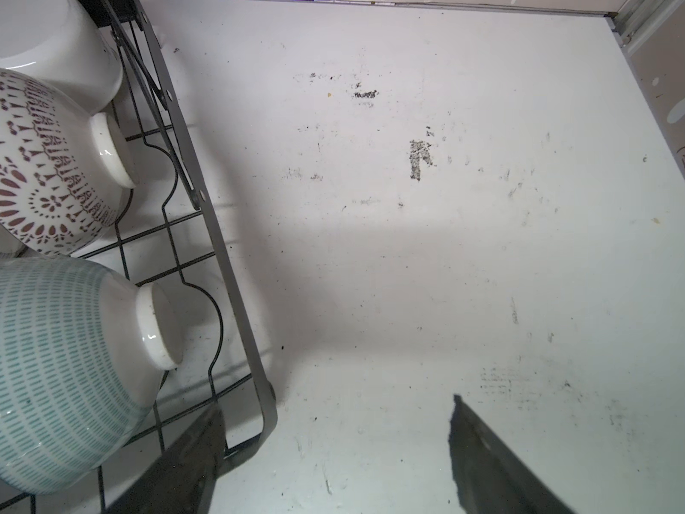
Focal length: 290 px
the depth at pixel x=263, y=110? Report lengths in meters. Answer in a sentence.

Its depth is about 0.298 meters.

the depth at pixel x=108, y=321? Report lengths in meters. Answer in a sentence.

Its depth is about 0.136 meters.

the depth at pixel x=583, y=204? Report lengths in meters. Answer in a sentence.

Its depth is about 0.289 meters.

